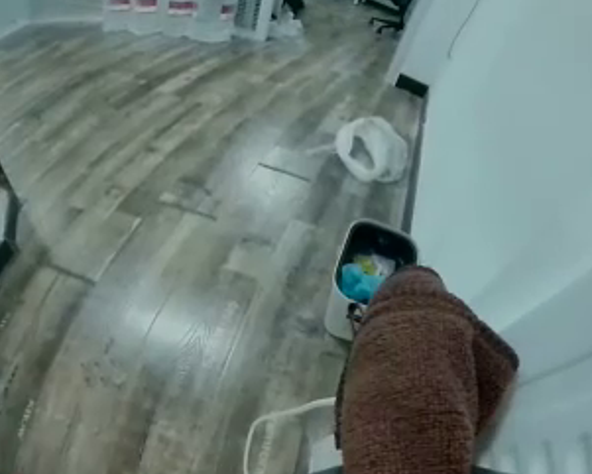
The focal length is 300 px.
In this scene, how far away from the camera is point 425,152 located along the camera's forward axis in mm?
1087

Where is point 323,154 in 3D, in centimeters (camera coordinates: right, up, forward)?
(9.6, 32.1, 120.0)

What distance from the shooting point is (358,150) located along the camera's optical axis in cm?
121.9

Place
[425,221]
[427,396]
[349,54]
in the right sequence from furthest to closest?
[349,54] > [425,221] > [427,396]

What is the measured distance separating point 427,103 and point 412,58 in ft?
1.28

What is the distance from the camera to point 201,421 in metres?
0.55

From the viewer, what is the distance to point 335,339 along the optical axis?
68.8cm

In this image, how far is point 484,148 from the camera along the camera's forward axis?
0.48 metres

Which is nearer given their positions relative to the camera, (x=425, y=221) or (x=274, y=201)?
(x=425, y=221)

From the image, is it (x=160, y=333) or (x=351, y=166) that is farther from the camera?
(x=351, y=166)

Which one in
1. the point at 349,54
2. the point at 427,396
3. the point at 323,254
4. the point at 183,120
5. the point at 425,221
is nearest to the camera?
the point at 427,396

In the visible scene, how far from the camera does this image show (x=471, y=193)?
0.47 metres

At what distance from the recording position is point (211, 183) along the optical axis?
1013 mm

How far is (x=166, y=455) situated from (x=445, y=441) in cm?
64.4

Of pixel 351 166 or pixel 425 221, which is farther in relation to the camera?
pixel 351 166

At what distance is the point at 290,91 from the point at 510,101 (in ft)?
4.14

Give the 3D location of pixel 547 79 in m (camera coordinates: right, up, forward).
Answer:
(0.333, 0.262, 0.330)

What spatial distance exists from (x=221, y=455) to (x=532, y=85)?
0.86 meters

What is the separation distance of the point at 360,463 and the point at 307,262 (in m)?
0.77

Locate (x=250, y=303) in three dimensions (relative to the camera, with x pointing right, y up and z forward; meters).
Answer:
(-0.113, -0.157, 0.739)

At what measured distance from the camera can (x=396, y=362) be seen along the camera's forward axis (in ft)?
0.26

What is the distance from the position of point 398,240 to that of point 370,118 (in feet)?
2.54

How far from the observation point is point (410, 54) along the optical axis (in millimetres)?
1711
